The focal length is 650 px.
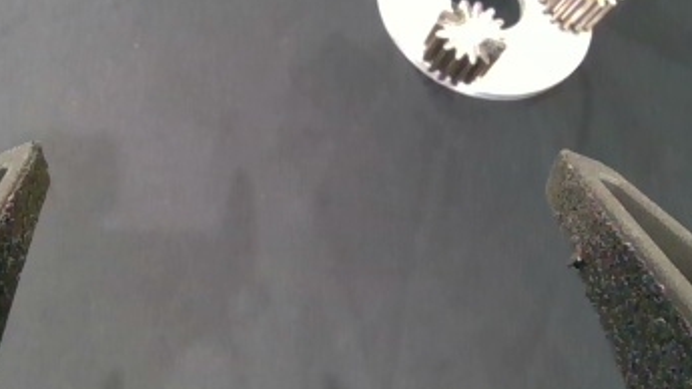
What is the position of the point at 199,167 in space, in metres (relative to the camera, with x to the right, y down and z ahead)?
(-0.079, -0.015, 0.342)

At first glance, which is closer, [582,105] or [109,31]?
[109,31]

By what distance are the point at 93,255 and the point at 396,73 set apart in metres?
0.204

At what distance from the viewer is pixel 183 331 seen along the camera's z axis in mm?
310

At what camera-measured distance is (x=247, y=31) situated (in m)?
0.380

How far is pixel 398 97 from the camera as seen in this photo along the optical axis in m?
0.390

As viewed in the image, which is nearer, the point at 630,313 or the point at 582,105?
the point at 630,313

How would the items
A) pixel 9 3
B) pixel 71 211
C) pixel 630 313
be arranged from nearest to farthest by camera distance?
pixel 630 313
pixel 71 211
pixel 9 3

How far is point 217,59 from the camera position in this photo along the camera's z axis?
1.207ft

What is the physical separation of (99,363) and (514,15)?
1.059 feet

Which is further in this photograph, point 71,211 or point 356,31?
point 356,31

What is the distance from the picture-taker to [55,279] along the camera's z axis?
30.2 centimetres

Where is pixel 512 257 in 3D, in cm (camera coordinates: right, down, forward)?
(8.8, 3.4, 37.2)

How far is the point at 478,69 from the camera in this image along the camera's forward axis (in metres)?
0.389

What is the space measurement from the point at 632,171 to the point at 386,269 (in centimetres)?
16.9

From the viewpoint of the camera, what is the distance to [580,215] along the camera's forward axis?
4.81 inches

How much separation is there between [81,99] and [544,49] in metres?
0.280

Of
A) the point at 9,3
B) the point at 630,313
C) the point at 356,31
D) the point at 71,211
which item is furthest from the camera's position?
the point at 356,31

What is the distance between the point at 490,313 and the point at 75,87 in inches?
9.99

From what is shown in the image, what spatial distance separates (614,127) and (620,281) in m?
0.339

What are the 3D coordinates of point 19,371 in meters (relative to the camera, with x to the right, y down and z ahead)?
(-0.151, 0.083, 0.283)

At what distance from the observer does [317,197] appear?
355 millimetres

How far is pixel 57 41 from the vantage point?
0.345 metres
